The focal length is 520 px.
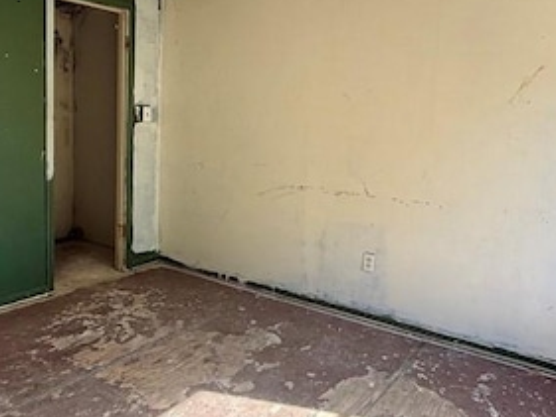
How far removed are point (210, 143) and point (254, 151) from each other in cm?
41

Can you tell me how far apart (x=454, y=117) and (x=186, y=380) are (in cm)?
200

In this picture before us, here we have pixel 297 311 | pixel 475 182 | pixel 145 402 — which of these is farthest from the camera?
pixel 297 311

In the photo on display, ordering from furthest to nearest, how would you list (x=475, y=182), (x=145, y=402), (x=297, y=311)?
(x=297, y=311) > (x=475, y=182) > (x=145, y=402)

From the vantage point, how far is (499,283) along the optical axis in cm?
295

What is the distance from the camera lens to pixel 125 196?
4.04 m

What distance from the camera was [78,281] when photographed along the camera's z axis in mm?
3898

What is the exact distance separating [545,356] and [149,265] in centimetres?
287

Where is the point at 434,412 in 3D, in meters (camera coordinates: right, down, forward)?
(0.71, 0.91, 2.46)

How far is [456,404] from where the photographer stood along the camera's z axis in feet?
8.30

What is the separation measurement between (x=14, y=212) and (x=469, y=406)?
2.84m

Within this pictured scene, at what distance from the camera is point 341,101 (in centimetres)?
330

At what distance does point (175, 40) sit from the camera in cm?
399

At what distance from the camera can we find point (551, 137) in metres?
2.67

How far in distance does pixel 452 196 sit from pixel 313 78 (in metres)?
1.17

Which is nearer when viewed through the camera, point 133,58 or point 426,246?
point 426,246

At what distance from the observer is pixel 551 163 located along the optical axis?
8.85ft

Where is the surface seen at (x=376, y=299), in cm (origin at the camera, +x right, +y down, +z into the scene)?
(63, 56, 338)

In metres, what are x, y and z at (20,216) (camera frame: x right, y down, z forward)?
(-1.66, 0.03, 3.38)

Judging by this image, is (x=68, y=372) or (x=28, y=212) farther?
(x=28, y=212)

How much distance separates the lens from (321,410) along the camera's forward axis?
2.44 meters

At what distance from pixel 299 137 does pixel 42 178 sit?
1.73 m

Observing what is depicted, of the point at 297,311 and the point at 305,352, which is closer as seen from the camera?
the point at 305,352
